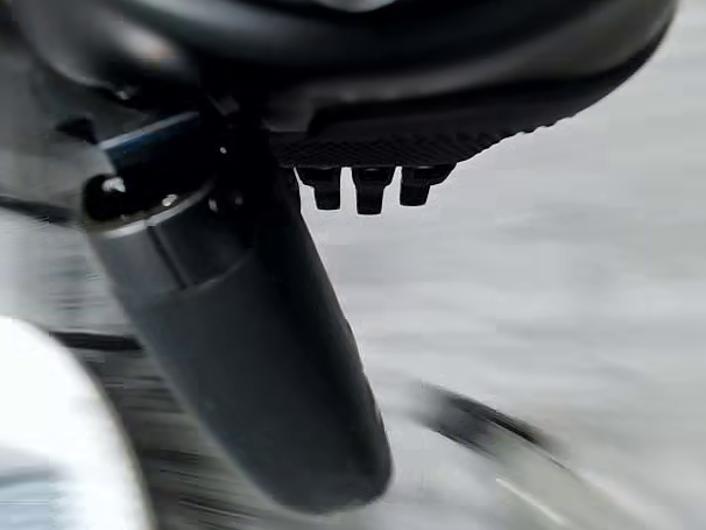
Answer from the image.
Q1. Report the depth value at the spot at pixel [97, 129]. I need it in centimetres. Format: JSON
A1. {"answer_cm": 5.3}

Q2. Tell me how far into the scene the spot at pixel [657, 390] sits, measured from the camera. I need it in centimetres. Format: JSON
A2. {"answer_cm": 51.0}

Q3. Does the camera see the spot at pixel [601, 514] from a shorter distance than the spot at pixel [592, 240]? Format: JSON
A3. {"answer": true}

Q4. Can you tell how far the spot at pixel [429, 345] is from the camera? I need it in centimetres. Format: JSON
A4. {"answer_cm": 64.1}

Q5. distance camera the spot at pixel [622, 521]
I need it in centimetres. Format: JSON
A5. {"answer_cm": 47.8}

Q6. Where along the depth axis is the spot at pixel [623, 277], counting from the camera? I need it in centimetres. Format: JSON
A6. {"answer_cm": 56.3}

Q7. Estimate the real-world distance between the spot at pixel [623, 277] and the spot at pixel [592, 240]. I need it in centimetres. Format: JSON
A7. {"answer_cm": 7.4}

